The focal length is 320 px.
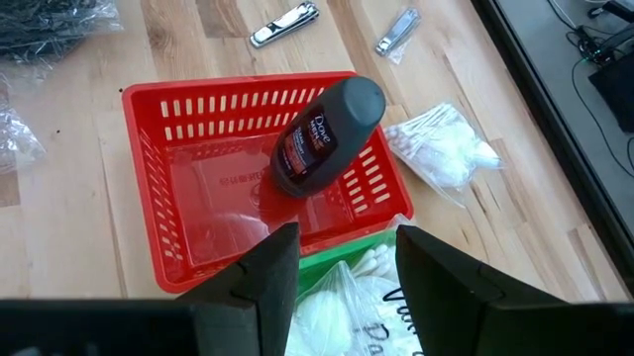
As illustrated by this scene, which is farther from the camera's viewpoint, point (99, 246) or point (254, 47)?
point (254, 47)

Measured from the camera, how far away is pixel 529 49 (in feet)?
6.980

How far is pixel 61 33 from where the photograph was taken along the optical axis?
0.690 ft

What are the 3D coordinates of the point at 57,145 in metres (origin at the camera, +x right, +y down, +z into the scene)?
(-0.164, -0.021, 0.202)

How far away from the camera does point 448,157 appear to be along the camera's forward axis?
0.887ft

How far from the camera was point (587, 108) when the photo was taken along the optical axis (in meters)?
2.096

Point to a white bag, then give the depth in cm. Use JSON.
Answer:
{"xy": [342, 292], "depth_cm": 17.2}

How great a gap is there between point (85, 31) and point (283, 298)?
239mm

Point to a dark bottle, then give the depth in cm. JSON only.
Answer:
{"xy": [322, 138], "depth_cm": 17.0}

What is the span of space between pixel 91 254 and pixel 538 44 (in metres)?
2.737

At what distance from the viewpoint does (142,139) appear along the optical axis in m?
0.172

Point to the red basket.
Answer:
(149, 148)

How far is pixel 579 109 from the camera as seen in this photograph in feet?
6.763

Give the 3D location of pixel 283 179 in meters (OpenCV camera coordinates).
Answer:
(-0.021, 0.000, 0.205)

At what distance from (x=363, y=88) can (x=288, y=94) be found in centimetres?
7.9

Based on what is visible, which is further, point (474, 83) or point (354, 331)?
point (474, 83)

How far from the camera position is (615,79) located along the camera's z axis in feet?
7.034

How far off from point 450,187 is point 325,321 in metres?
0.163

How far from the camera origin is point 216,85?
7.54 inches

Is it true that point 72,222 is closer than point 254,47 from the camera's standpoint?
Yes
